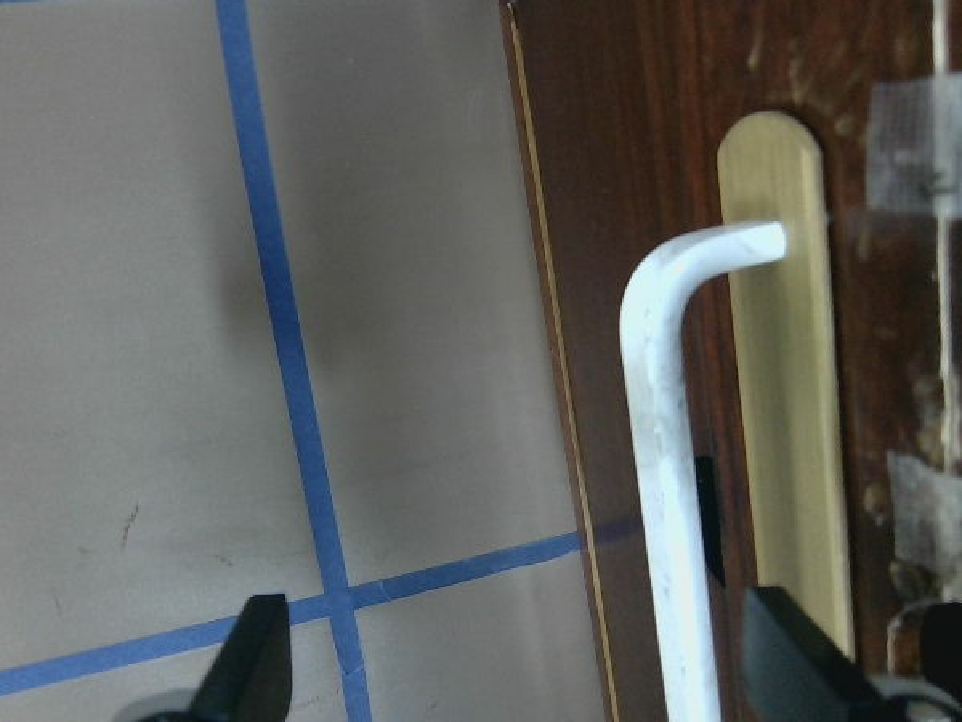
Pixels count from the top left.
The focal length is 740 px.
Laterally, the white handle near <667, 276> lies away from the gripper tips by 28 millimeters right.
